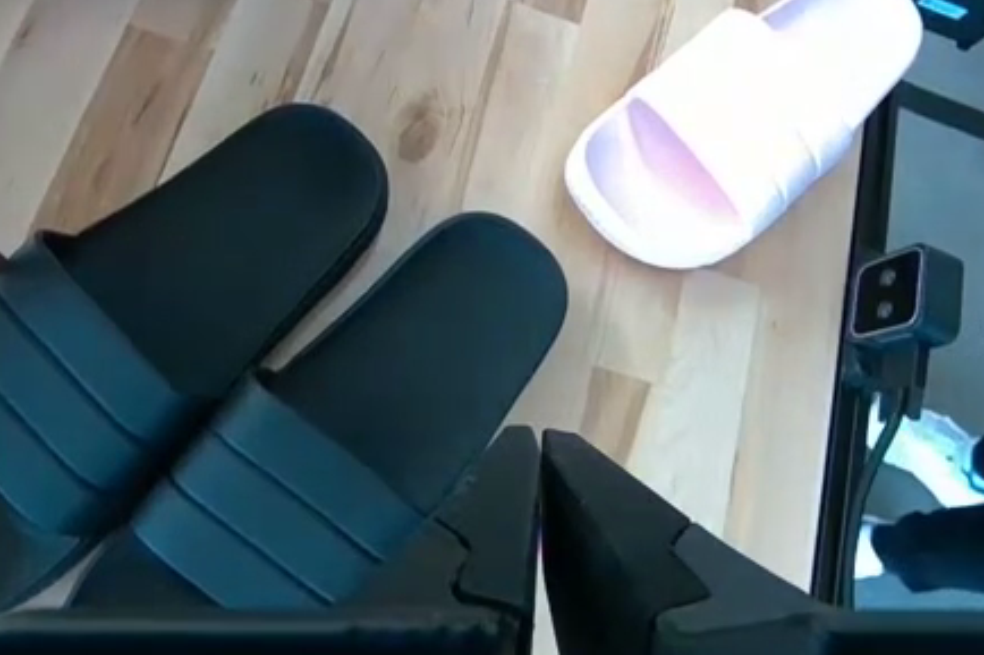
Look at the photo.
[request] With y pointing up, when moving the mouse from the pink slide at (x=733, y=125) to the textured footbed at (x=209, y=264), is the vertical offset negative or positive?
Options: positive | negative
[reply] negative
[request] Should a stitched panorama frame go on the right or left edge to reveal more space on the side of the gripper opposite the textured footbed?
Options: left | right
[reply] right
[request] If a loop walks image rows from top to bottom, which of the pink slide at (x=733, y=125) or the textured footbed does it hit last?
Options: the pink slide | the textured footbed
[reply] the textured footbed
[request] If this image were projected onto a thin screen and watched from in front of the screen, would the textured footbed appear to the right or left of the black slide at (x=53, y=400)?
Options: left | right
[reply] right
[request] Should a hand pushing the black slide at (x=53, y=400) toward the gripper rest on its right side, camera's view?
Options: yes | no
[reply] no
